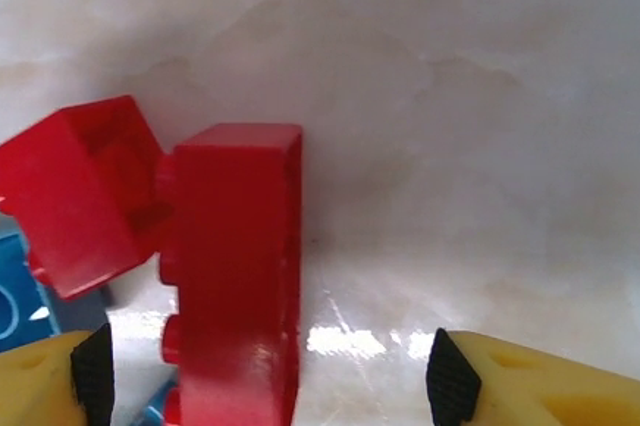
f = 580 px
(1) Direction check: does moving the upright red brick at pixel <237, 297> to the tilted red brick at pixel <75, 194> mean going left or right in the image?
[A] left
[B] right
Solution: [A]
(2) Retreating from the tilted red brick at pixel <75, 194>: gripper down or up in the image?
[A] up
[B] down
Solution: [B]
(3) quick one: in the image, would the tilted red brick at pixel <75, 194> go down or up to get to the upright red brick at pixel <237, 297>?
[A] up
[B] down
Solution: [B]
